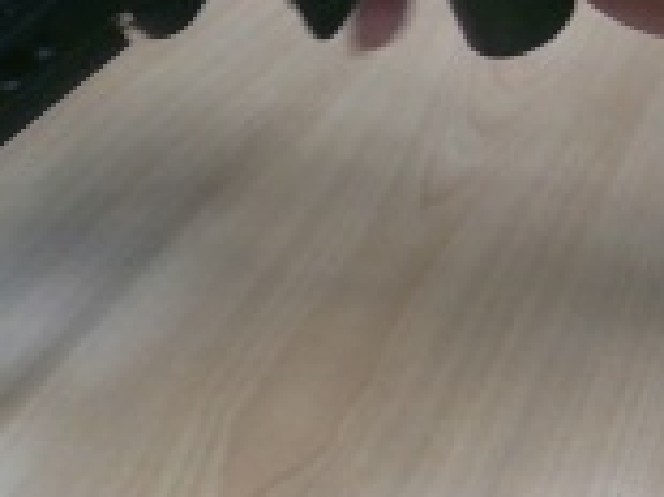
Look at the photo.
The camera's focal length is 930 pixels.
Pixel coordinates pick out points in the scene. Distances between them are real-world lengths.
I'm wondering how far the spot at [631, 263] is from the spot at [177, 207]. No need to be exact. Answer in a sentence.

A string stretched from the spot at [177, 207] to the spot at [631, 263] would measure 141 millimeters.

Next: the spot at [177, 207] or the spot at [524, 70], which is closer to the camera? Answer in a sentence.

Between the spot at [524, 70] and the spot at [177, 207], the nearer to the camera turns out to be the spot at [177, 207].

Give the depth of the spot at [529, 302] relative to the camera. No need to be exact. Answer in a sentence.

The spot at [529, 302] lies at roughly 285 millimeters from the camera.

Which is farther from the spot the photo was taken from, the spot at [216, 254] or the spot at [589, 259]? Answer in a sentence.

Of the spot at [216, 254] and the spot at [589, 259], the one farther from the camera is the spot at [589, 259].

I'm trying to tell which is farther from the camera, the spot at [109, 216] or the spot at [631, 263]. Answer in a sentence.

Between the spot at [109, 216] and the spot at [631, 263], the more distant from the lens is the spot at [631, 263].

